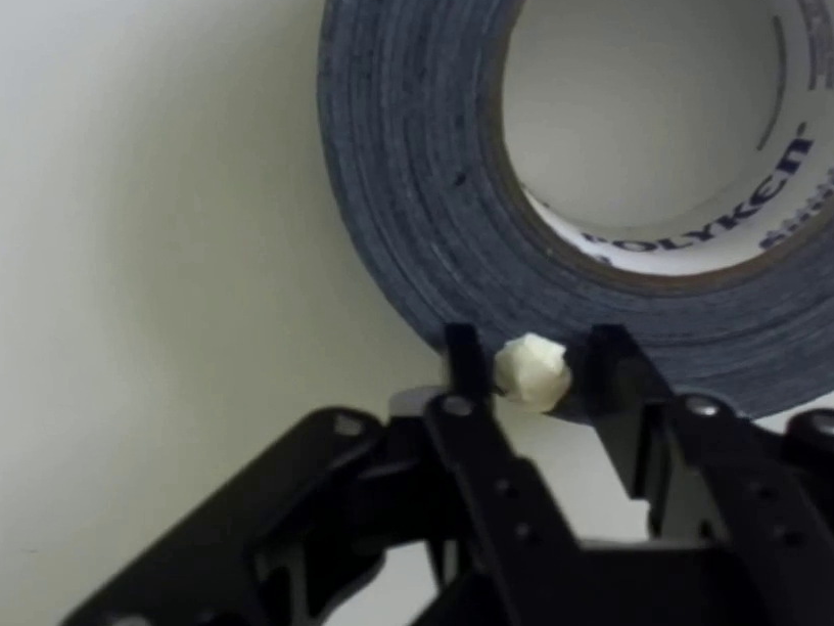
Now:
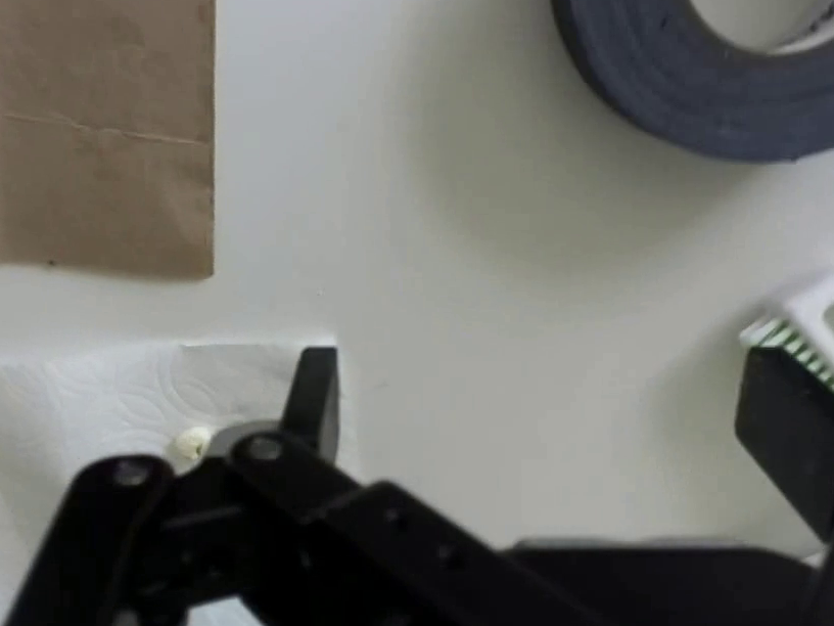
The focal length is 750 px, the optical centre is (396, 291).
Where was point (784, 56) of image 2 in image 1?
[639, 276]
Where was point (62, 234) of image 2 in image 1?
out of view
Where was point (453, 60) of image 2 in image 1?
[190, 134]
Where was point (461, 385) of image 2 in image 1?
hidden
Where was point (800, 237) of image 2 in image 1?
hidden
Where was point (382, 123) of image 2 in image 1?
[74, 196]
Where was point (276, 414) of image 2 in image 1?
out of view
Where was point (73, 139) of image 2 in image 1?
out of view
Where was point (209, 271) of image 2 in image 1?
out of view
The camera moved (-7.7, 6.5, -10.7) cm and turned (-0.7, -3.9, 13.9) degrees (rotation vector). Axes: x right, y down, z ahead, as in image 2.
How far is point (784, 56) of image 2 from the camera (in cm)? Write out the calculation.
Match in image 1: (639, 276)
Lens distortion: small
With the camera's turn undone = (639, 276) rotated by (0.7, 3.9, -13.9) degrees = (684, 201)
Parallax in y = 201 - 56 = 145 px
Pixels from centre = 201 - 291 = -90 px
Depth = (focal length · move down - pixels from centre · move ahead) / parallax = (750 · 6.5 - (-90) · (-10.7)) / 145 = (4875 - 963) / 145 = 3912 / 145 = 27.0 cm
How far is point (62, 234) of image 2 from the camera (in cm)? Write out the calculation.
Match in image 1: out of view, so can't triangulate
Estimated depth ≈ 35.3 cm
